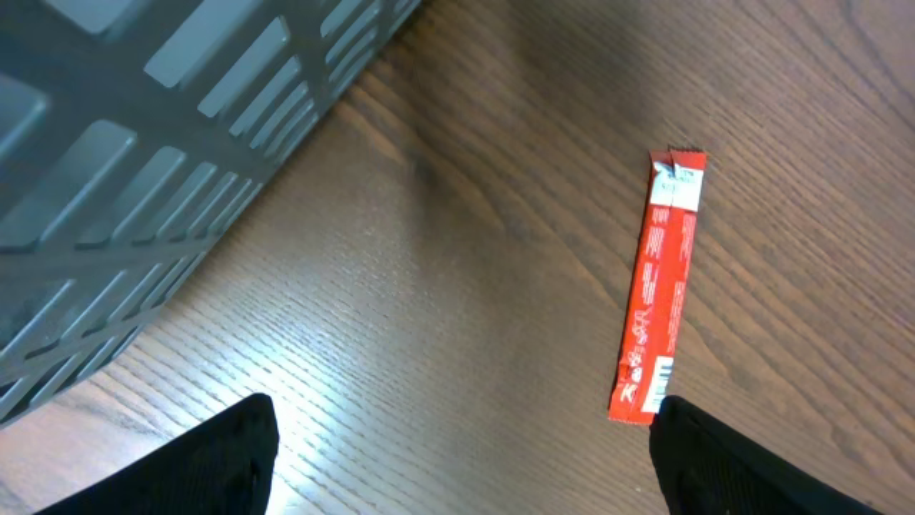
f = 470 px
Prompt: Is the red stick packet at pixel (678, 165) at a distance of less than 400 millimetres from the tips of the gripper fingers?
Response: yes

